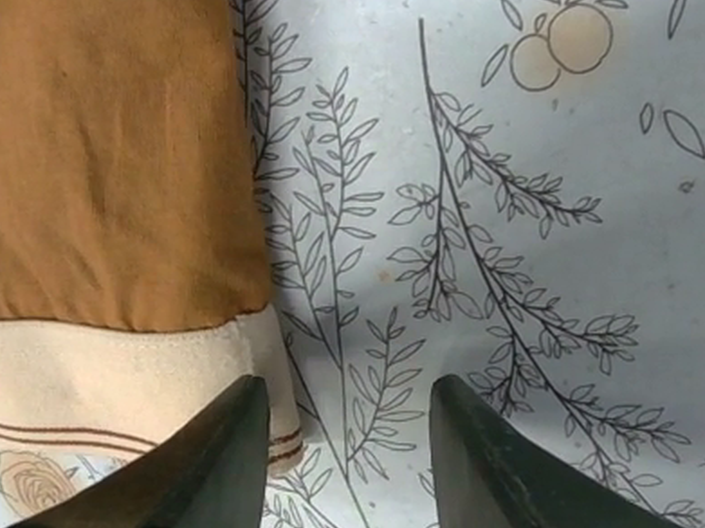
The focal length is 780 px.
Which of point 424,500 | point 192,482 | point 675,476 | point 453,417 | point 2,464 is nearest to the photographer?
point 192,482

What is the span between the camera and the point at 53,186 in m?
0.15

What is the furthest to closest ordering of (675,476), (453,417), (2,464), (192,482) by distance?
(2,464) > (675,476) > (453,417) > (192,482)

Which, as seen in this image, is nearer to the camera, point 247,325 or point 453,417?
point 453,417

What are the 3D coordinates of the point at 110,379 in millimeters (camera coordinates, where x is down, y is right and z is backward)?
(24, -50, -159)

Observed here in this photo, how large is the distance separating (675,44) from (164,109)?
83mm

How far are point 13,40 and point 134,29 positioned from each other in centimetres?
2.5

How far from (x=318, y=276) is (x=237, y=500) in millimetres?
54

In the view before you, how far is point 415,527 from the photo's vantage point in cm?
16.6

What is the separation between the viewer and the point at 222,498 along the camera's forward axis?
3.84 inches

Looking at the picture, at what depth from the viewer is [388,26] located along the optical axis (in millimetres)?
130

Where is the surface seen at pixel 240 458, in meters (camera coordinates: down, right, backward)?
(0.029, -0.016, -0.113)

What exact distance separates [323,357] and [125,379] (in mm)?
41

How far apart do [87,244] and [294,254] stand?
1.55 inches

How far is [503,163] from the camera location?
0.13 metres

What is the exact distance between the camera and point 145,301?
0.15 m

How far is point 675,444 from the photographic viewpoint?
140mm

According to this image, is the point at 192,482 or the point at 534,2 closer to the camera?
the point at 192,482

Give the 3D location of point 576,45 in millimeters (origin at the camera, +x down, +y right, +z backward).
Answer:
(-34, 35, -122)

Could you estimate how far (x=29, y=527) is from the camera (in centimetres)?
7.8

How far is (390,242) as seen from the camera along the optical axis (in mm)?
144

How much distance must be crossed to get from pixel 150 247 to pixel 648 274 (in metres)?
0.09

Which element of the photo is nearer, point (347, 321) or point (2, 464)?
point (347, 321)
